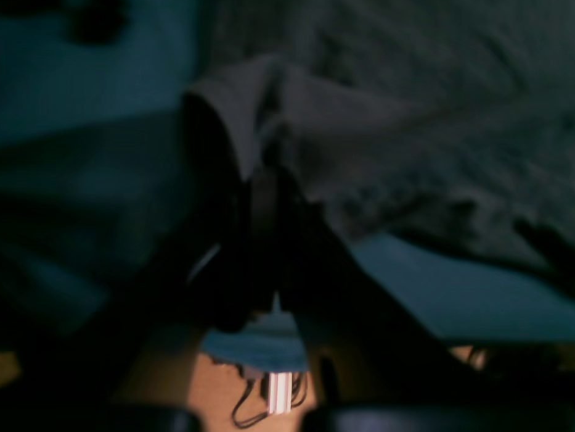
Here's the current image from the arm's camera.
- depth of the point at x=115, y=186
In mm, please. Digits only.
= 152
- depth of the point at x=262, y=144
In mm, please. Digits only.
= 154
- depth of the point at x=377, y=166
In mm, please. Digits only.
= 172
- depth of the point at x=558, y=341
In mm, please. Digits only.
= 217
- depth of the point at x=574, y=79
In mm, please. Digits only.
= 202
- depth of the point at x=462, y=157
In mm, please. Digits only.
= 187
